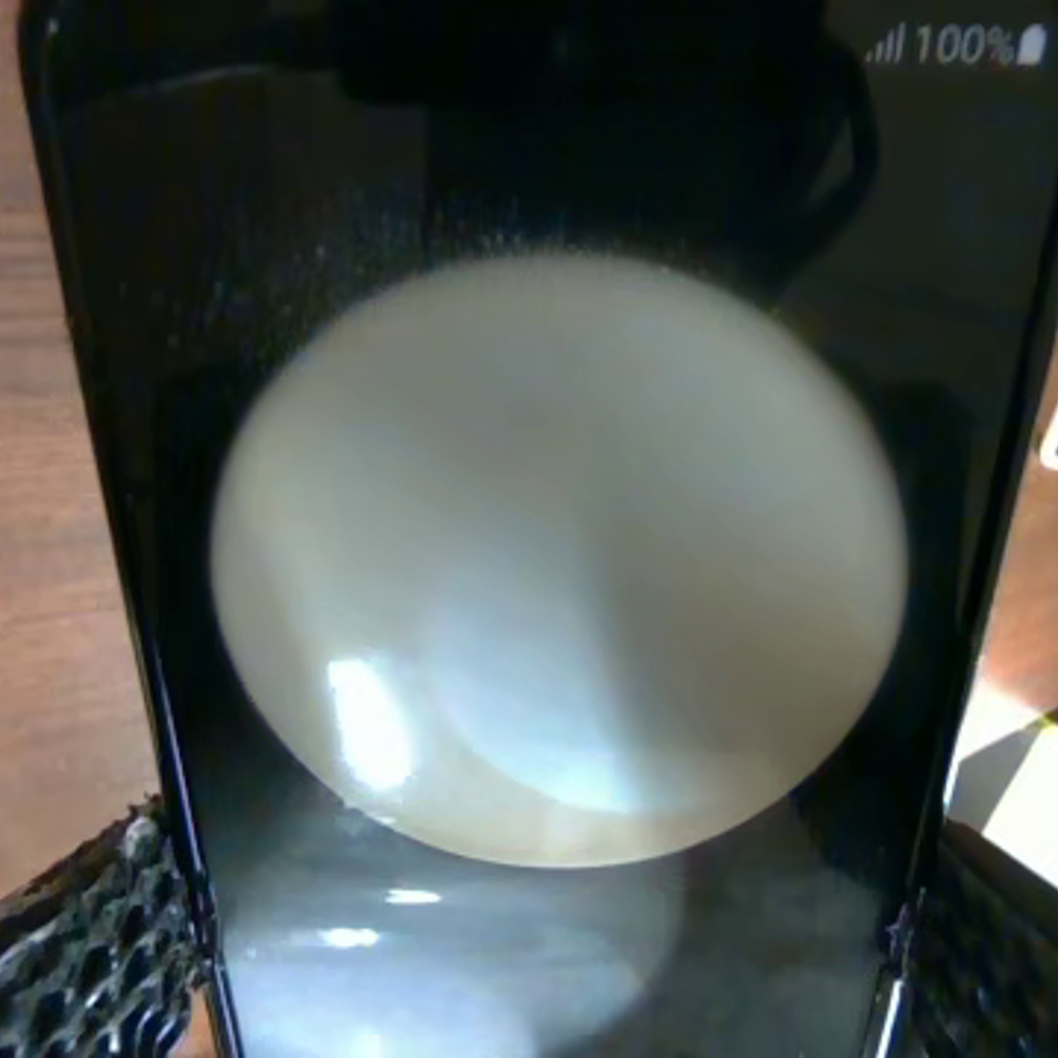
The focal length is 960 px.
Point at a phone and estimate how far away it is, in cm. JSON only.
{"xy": [824, 151], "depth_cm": 6.3}
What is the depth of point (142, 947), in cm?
8.1
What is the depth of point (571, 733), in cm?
7.9
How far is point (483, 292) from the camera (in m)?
0.065
